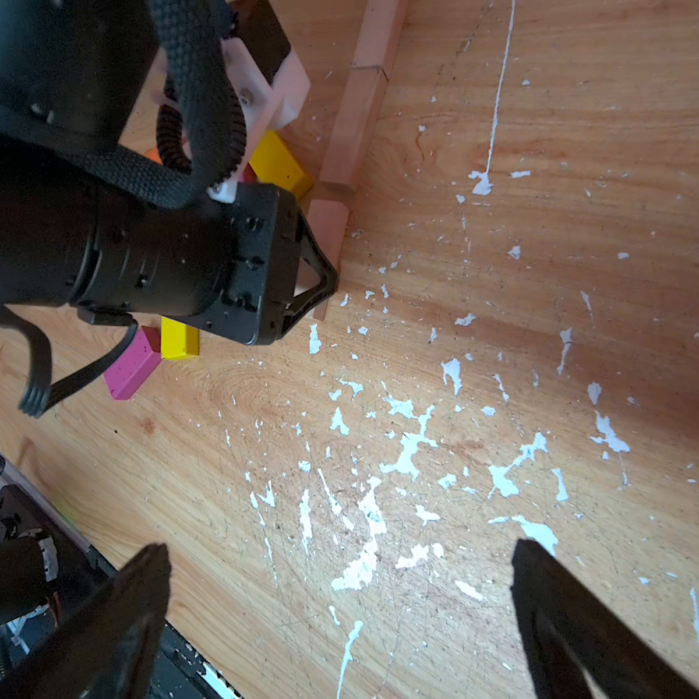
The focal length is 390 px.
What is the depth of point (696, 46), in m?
0.197
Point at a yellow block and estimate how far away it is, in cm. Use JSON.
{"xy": [293, 176], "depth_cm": 28.3}
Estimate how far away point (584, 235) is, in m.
0.209
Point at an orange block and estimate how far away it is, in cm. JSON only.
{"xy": [360, 108], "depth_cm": 27.4}
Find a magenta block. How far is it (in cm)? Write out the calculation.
Position in the image: (138, 360)
Edge pixels: (110, 394), (160, 333)
Size in pixels = √((160 - 110)² + (394 - 333)²) = 79 px
True size ≈ 6.8 cm
Depth = focal length × true size / size in pixels = 390 × 6.8 / 79 = 33.6 cm
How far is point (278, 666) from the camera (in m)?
0.256
